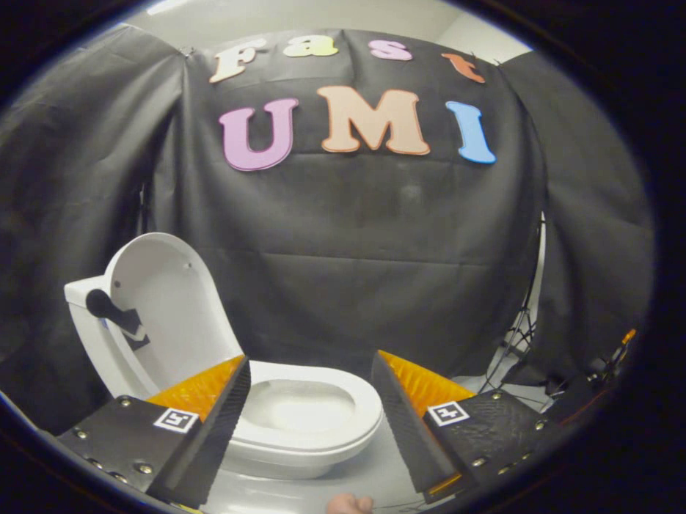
Say whether the seat at (348, 393) is located less than 1000 mm from the camera that shot this. True or false? true
Say whether the lid at (165, 302) is located less than 280 mm from the camera that shot this. True or false? false
Say whether the toilet at (304, 434) is located less than 200 mm from the camera that shot this. True or false? false
Say whether pixel (329, 375) is located less than 600 mm from the camera that shot this. True or false? true
Say whether pixel (450, 371) is located less than 2000 mm from the camera that shot this. True or false? true
